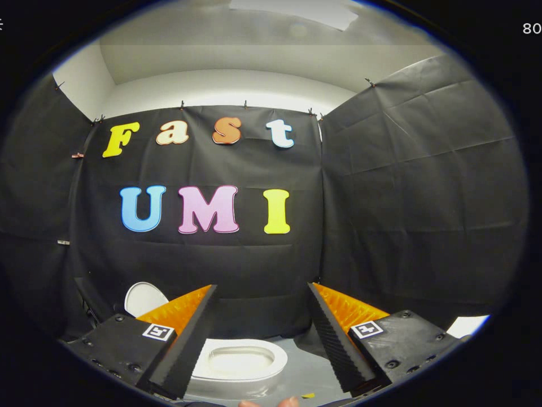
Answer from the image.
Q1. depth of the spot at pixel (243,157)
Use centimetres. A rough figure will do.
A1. 116 centimetres

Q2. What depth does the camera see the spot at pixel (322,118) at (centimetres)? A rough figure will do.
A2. 128 centimetres

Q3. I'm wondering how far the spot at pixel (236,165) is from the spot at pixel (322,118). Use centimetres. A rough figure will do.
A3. 83 centimetres

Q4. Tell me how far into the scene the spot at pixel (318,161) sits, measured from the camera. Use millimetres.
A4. 1262 millimetres

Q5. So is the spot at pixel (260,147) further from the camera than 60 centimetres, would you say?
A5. Yep

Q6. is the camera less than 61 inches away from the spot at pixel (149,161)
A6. Yep

